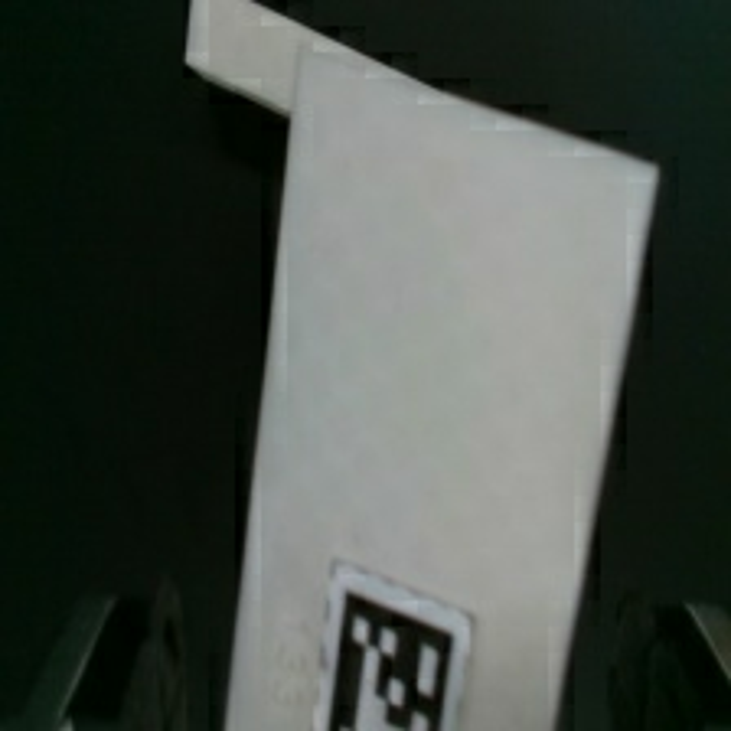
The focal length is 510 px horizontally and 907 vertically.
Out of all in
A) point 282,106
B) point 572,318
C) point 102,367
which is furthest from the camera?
point 102,367

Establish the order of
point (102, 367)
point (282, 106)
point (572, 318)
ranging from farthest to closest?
point (102, 367), point (282, 106), point (572, 318)

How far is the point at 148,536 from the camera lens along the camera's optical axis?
26.6 centimetres

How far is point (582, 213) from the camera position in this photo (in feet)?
0.291

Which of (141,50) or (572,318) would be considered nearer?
(572,318)

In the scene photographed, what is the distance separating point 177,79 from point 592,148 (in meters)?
0.210

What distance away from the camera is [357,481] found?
93 mm

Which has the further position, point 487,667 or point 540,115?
point 540,115

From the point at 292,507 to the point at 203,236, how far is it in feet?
0.588

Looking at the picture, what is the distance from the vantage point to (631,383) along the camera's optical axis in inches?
10.30

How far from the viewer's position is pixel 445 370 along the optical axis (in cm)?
9.1

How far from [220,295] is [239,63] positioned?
2.67 inches

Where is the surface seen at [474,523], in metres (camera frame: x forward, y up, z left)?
(0.093, -0.017, -0.019)

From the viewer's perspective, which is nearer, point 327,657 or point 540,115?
point 327,657

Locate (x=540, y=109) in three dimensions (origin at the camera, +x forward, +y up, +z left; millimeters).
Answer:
(249, 68, -81)

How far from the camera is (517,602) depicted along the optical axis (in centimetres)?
9.4

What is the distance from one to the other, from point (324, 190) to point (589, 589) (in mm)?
235

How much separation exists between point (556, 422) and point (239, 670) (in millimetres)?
63

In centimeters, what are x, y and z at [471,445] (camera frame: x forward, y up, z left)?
(9.2, -0.9, -1.8)

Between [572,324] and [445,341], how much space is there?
2.2 cm

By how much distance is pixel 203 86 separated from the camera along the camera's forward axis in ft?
0.806

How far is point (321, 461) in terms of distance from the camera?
0.305 feet

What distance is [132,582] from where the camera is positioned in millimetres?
268
